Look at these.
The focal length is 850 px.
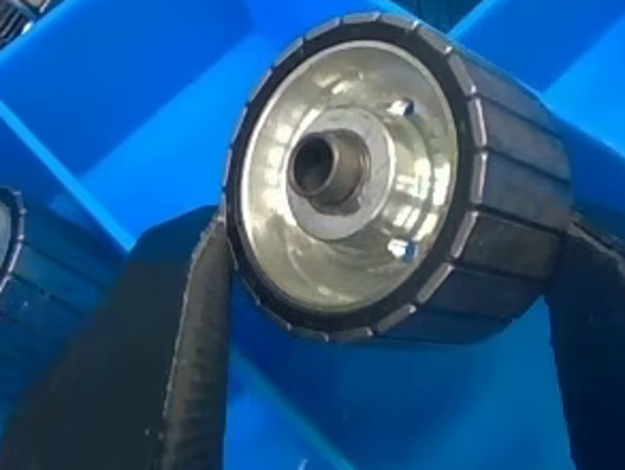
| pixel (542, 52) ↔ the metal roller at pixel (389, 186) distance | 2.6 inches. |
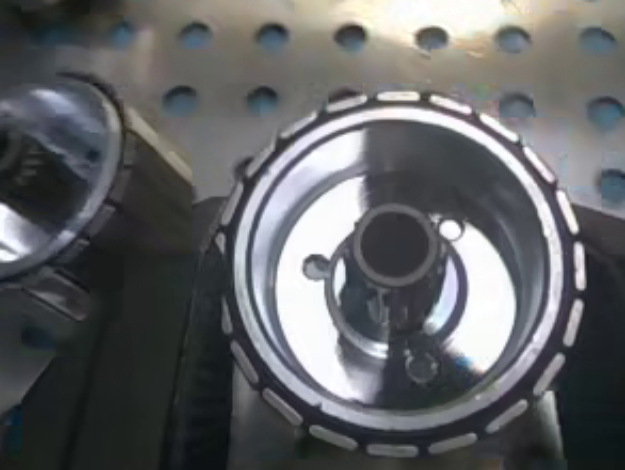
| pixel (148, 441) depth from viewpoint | 2.7 inches. |
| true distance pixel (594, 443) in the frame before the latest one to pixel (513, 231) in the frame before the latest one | 0.9 inches. |
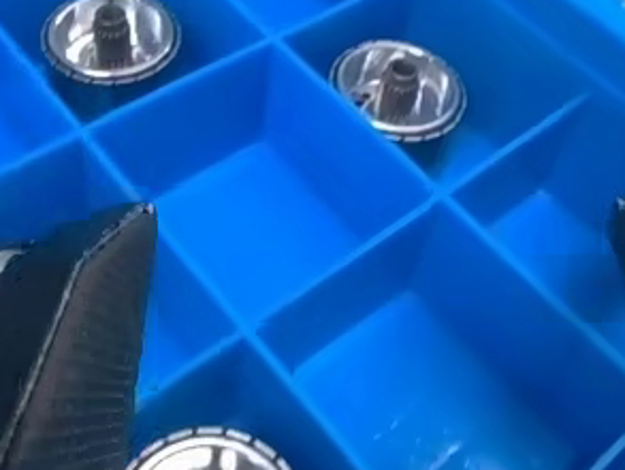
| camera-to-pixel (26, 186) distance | 6.8 inches. |
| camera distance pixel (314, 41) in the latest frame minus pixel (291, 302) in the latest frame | 1.8 inches. |
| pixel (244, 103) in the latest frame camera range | 8.0 inches. |
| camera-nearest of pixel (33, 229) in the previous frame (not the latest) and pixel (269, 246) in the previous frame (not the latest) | Pixel (269, 246) in the previous frame (not the latest). |
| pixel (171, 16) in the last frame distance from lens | 8.3 inches. |
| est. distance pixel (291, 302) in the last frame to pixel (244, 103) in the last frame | 2.5 inches. |
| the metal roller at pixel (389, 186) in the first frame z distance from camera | 3.6 inches. |
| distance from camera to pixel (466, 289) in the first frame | 3.5 inches. |
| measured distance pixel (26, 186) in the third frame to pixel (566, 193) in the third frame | 5.1 inches. |
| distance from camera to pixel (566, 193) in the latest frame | 8.4 inches. |
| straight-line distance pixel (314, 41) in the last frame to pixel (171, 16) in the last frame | 1.5 inches. |
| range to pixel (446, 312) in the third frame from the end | 3.6 inches. |
